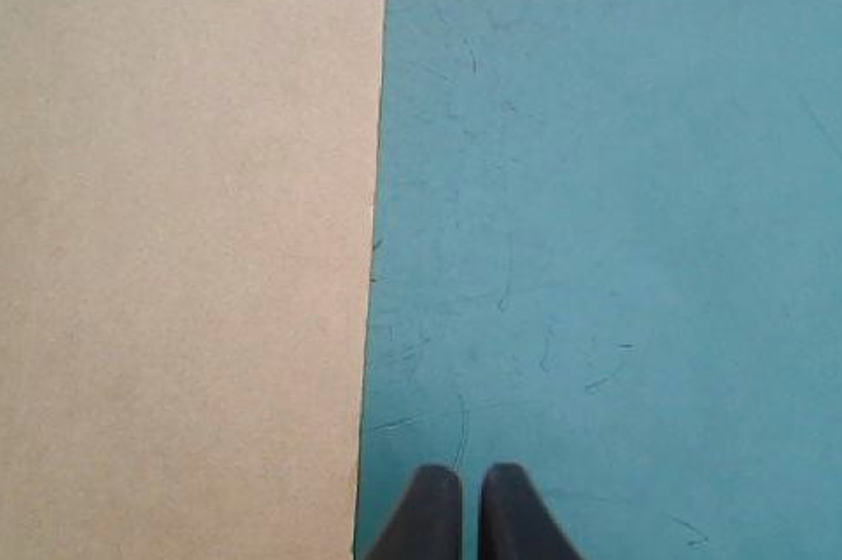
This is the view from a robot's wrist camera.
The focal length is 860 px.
Query: Does the lid near (128, 272) lie on the left-hand or right-hand side of the gripper?
Result: Left.
Query: How much further along its pointing direction must the tool tip go to reach the level of the lid near (128, 272)? No need to be exact. Write numbers in words.
Result: Fifteen centimetres.
